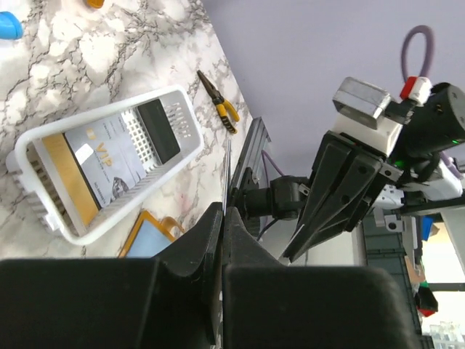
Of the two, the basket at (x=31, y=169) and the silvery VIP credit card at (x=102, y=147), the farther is the silvery VIP credit card.
